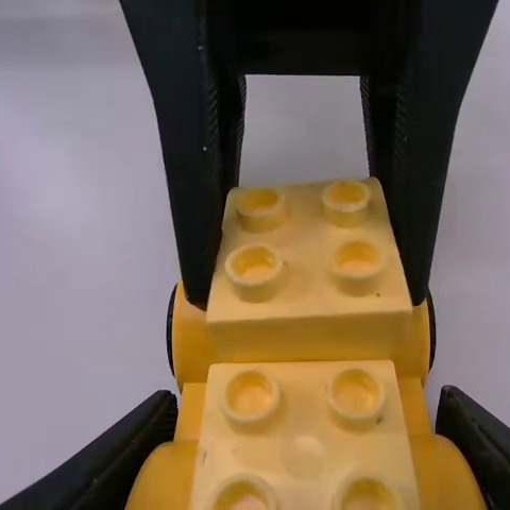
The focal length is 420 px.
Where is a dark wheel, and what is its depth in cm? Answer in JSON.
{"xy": [168, 340], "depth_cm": 9.4}
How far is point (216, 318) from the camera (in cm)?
7.0
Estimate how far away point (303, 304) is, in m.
0.071
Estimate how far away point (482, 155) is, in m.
0.183
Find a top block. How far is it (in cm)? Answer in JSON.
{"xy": [309, 270], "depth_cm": 7.5}
